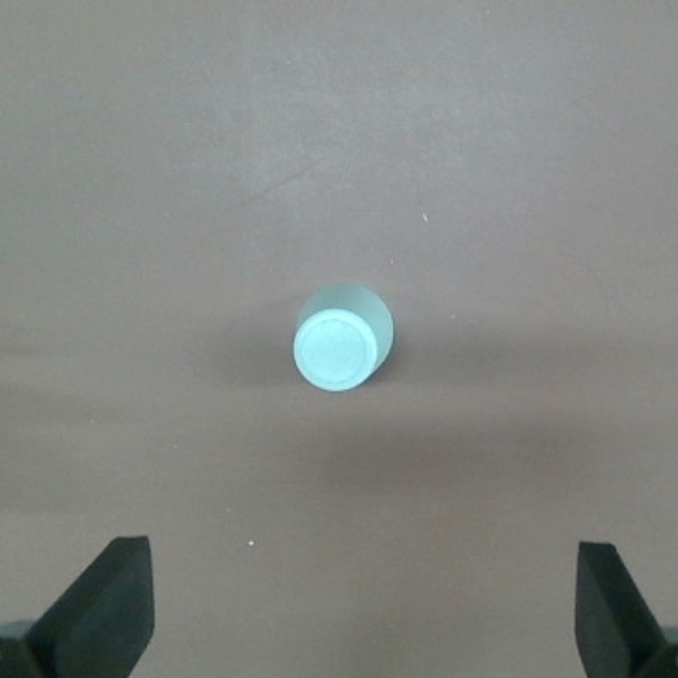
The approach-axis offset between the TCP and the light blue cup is 0.318 meters.
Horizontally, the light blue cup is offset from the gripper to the left.
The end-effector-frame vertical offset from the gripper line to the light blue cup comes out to 0.003 meters up.
